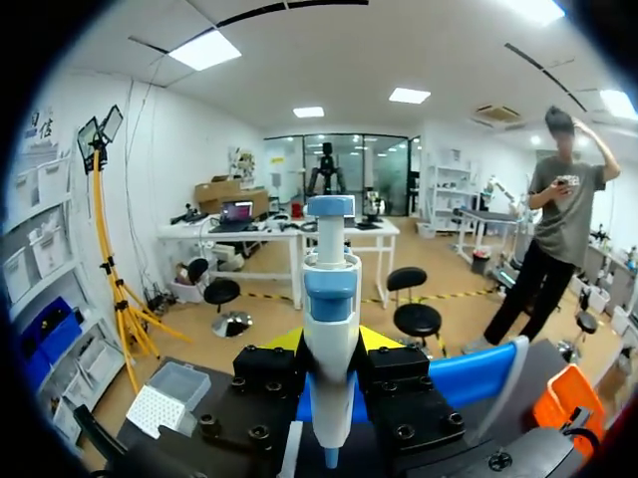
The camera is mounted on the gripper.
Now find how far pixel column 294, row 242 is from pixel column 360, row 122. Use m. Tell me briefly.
roughly 4.43m
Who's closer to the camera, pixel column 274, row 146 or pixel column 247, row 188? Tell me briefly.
Pixel column 247, row 188 is closest.
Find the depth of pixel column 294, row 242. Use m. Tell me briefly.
The depth is 1.64m.
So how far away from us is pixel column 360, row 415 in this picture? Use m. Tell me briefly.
About 0.15m.
